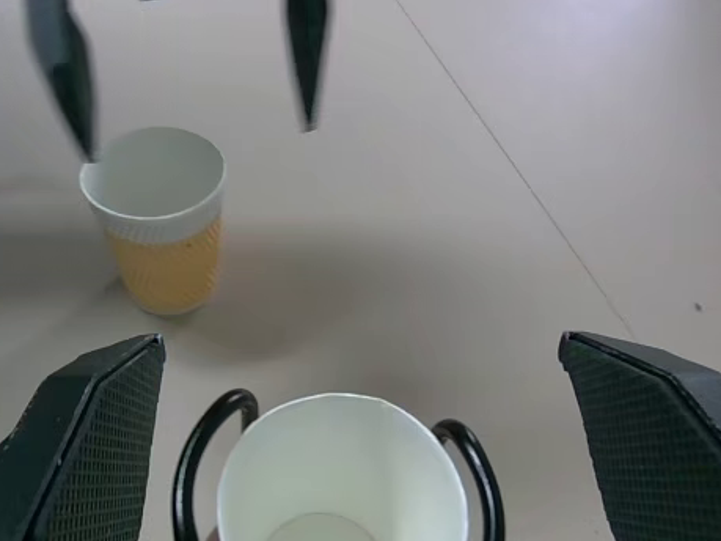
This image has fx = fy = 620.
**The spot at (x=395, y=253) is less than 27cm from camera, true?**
no

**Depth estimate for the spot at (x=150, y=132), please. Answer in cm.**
32.0

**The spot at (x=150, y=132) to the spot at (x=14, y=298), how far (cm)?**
12.6

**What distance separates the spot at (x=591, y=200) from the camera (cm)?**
46.3

